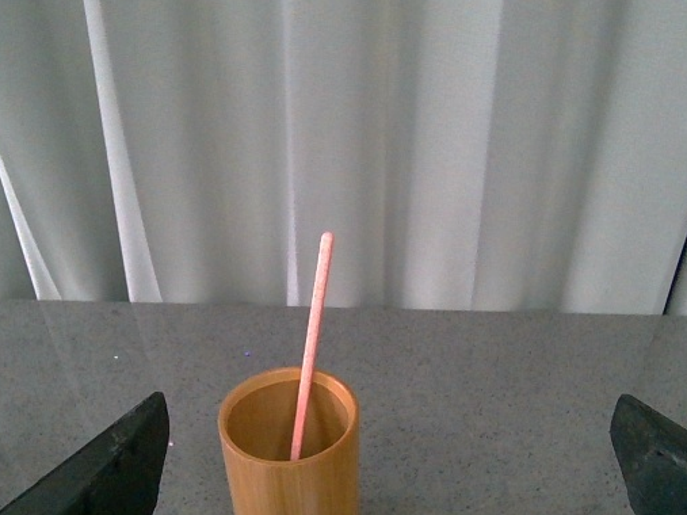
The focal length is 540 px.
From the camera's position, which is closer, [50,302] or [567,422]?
[567,422]

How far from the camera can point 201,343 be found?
1.959 ft

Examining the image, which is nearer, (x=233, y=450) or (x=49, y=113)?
(x=233, y=450)

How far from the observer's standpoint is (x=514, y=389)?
52.7cm

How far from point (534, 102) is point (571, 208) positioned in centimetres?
13.4

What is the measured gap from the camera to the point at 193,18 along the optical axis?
529 mm

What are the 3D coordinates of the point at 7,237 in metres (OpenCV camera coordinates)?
(-0.416, -0.024, 0.658)

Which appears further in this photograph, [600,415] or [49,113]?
[49,113]

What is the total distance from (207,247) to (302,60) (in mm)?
250

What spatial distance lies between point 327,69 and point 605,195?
322mm

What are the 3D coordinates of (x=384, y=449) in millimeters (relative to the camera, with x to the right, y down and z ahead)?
(35, 166, 457)

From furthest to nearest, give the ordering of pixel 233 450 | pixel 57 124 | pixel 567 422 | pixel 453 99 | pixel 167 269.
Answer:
1. pixel 167 269
2. pixel 57 124
3. pixel 453 99
4. pixel 567 422
5. pixel 233 450

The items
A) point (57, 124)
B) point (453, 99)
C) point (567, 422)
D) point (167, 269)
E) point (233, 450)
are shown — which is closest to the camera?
point (233, 450)

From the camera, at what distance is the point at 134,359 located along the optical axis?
1.867 feet

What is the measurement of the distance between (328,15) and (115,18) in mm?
196

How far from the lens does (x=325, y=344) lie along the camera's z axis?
1.957 ft

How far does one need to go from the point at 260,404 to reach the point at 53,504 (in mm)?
282

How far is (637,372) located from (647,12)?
1.129ft

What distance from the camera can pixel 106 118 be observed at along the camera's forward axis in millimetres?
546

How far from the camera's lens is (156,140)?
569mm

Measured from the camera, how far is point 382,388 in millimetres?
529

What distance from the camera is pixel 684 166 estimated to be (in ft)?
1.815

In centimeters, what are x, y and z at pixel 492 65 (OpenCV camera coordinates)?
(14.0, -17.9, 51.6)
